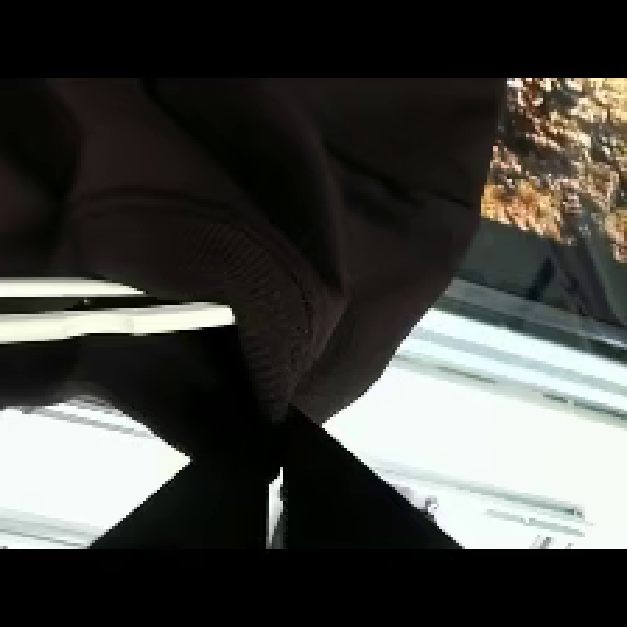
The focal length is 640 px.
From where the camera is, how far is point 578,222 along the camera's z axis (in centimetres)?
37.2

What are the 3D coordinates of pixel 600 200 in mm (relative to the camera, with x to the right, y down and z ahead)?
(185, -84, 364)

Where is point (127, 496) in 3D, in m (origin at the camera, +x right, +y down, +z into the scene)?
(-0.108, 0.111, 0.478)

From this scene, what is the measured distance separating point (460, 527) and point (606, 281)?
0.215 metres

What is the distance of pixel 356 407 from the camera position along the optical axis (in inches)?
17.30

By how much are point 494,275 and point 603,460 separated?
17.6 cm

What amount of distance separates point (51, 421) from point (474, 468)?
302mm

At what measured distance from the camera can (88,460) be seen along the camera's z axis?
0.461m

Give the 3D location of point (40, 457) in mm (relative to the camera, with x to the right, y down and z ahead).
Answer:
(-167, 79, 461)

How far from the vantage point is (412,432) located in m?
0.450

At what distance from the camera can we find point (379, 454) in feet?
1.511

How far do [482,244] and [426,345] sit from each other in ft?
0.239

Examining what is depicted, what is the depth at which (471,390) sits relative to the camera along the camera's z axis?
43.2 cm

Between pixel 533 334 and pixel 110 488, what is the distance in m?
0.314

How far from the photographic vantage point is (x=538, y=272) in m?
0.391

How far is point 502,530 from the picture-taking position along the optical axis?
497 millimetres

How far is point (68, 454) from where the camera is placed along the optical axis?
1.508ft

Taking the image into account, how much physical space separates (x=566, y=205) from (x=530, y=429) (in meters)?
0.161
